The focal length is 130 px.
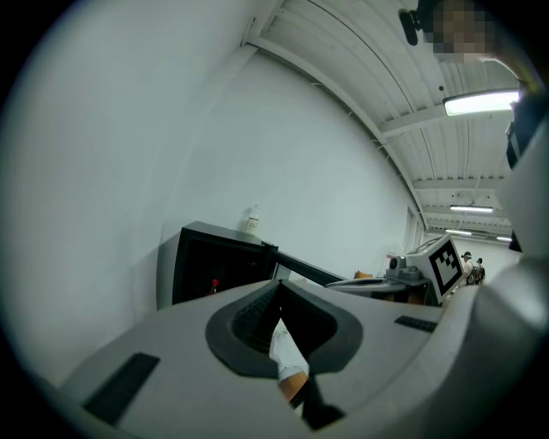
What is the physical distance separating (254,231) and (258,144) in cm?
63.2

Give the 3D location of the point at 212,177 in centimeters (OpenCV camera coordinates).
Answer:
(-41.3, -26.0, 76.4)

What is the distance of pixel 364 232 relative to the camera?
1.519 metres

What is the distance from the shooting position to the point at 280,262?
49.1cm

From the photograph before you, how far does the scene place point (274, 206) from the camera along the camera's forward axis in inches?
37.88

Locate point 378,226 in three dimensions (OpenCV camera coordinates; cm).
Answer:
(158.6, 13.3, 170.4)

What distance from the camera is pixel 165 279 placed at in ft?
2.143

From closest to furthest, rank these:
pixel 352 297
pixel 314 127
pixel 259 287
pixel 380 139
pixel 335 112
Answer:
1. pixel 352 297
2. pixel 259 287
3. pixel 314 127
4. pixel 335 112
5. pixel 380 139

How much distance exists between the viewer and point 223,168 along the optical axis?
788 mm

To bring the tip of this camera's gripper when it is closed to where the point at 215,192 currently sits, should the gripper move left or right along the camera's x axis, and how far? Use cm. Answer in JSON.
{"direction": "left", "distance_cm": 39.9}

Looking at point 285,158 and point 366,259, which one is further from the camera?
point 366,259

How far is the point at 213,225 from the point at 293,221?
1.980ft

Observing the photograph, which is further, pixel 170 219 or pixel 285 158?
pixel 285 158

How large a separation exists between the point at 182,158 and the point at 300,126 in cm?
99.5

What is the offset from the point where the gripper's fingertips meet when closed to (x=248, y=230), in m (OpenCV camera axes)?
(-0.189, 0.024, 0.708)

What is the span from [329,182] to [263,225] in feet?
2.567

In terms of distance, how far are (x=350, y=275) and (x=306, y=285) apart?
5.805ft

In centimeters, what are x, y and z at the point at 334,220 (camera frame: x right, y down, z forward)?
(57.9, 2.6, 123.7)

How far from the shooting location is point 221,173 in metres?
0.788

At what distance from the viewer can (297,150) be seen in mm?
1018

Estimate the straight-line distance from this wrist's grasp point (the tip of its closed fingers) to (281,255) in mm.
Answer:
391

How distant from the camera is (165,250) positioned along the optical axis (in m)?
0.658

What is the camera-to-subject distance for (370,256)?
1645mm

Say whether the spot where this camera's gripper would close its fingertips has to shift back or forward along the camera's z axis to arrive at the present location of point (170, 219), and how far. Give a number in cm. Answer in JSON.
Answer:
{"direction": "forward", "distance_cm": 55.7}

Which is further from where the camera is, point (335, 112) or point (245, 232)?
point (335, 112)

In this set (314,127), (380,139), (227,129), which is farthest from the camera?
(380,139)

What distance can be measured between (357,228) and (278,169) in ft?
3.902
